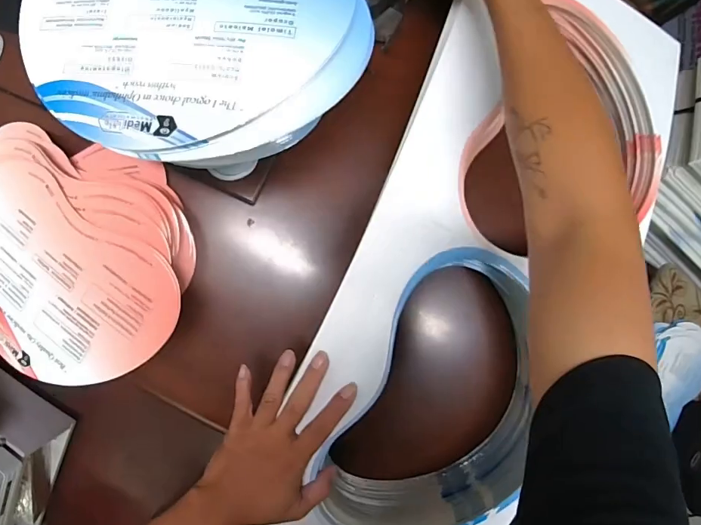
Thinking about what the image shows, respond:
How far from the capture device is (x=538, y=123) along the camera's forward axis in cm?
27.4

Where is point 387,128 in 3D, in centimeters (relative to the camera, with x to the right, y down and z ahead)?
(5.0, -16.9, 57.2)

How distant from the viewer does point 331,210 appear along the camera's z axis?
0.550 m

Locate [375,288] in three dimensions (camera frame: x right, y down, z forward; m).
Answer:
(0.022, 0.023, 0.408)

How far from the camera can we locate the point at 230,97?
0.309 m

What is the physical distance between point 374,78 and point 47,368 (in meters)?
0.515

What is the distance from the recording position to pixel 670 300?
2.915 feet

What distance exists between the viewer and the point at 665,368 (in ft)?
2.811

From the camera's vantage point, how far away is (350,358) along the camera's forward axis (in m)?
0.408

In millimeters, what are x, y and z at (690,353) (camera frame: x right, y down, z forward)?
(835, 215, 877)

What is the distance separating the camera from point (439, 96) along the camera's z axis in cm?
41.2

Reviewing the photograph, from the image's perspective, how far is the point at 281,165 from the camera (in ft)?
1.729

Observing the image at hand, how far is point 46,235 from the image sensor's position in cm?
41.1

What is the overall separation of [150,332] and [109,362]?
0.185 feet

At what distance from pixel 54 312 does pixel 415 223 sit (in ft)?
1.235

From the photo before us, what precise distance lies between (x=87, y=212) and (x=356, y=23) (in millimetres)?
322

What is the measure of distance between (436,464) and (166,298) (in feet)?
1.217

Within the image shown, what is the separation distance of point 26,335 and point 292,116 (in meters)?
0.370
